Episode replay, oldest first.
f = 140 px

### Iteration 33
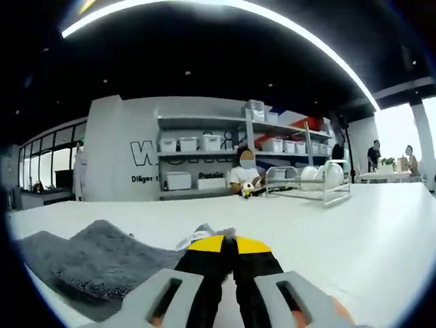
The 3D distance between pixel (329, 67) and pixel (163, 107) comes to 11.6 ft.
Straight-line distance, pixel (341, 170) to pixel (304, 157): 9.9 ft.
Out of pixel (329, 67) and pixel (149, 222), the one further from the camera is pixel (329, 67).

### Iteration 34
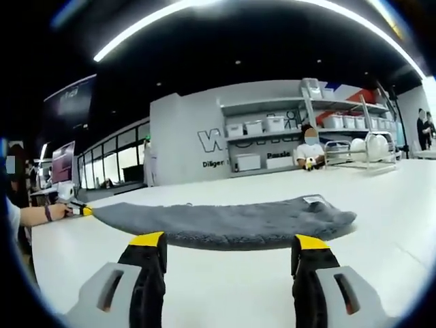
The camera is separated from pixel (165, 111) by 9.1 ft.
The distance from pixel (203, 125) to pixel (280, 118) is 5.1 ft.
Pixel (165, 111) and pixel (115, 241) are 10.4 ft apart.
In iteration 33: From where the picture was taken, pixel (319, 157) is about 11.5 ft away.

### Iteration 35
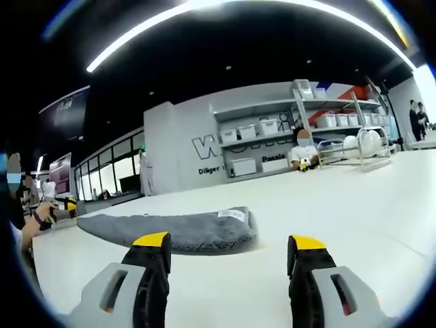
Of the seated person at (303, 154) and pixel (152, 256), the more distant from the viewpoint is the seated person at (303, 154).
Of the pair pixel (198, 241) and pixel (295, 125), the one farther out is pixel (295, 125).
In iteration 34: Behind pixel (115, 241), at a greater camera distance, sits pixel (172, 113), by 8.5 ft.
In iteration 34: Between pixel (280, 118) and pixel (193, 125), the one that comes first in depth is pixel (280, 118).
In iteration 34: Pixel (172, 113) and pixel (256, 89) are 6.1 ft apart.
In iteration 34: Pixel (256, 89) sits 8.8 ft from the camera.
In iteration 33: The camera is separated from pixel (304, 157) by 10.4 ft.
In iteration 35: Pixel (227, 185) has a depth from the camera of 3.5 ft.
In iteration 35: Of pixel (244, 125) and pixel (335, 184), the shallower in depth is pixel (335, 184).
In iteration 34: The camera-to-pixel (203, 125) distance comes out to 9.3 ft.
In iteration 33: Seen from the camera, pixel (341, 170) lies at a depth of 1.6 ft.
